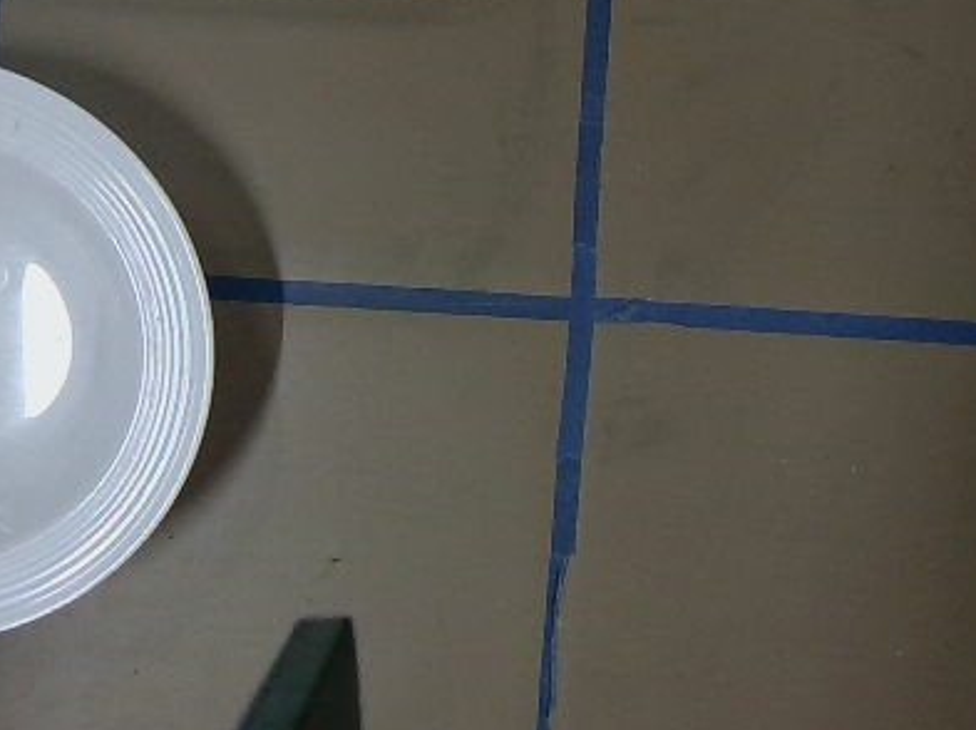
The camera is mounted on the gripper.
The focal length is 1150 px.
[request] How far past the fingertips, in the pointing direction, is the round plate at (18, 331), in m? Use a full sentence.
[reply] To be level with the round plate at (18, 331), the gripper must still advance 0.303 meters.
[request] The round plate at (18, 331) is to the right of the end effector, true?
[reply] no
